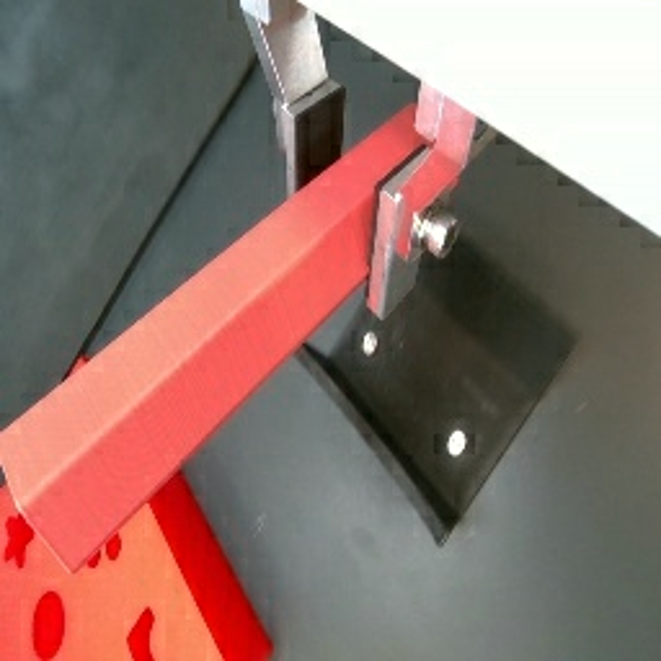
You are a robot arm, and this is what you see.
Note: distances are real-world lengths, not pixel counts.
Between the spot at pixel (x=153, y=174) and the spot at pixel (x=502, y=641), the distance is thirty-nine centimetres.
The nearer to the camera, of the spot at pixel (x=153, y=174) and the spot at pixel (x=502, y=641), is the spot at pixel (x=502, y=641).
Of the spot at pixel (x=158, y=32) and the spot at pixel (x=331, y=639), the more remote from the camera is the spot at pixel (x=158, y=32).
